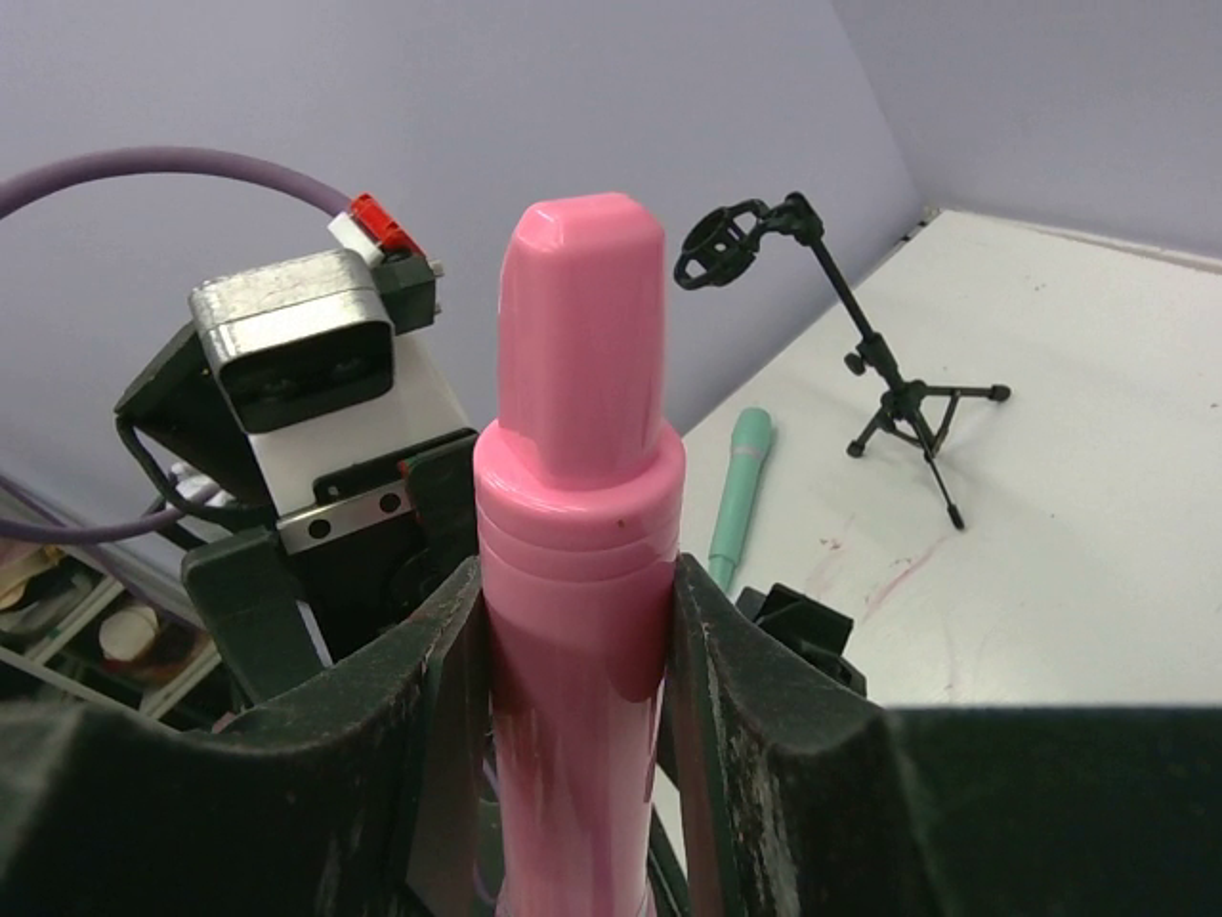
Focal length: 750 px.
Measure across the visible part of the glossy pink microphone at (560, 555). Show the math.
True size ~ 2.9 cm
Edge pixels: (480, 555), (674, 555)
Apparent size = 674 - 480 = 194 px
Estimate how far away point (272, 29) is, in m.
0.703
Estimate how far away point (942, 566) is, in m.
0.658
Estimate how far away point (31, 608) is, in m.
2.304
